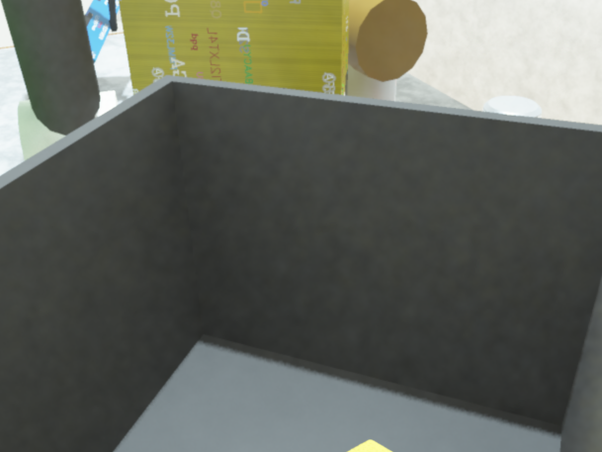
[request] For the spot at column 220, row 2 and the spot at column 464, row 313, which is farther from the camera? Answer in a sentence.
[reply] Ranking the spot at column 220, row 2 and the spot at column 464, row 313 by depth, the farther comes out as the spot at column 220, row 2.
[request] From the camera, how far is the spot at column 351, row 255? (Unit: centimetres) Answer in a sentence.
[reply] As far as I can tell, the spot at column 351, row 255 is 45.4 cm from the camera.
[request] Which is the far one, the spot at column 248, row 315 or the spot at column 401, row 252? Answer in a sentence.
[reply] Of the spot at column 248, row 315 and the spot at column 401, row 252, the more distant from the viewpoint is the spot at column 248, row 315.
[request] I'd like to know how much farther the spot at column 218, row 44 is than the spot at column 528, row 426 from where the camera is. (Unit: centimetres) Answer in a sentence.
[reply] Measured from the camera, the spot at column 218, row 44 sits behind the spot at column 528, row 426 by 9.4 cm.
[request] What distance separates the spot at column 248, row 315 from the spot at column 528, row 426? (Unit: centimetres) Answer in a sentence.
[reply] The direct distance between the spot at column 248, row 315 and the spot at column 528, row 426 works out to 21.8 cm.
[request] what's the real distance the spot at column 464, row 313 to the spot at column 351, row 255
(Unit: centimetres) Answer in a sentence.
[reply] Taking depth into account, the spot at column 464, row 313 and the spot at column 351, row 255 are 8.4 cm apart.
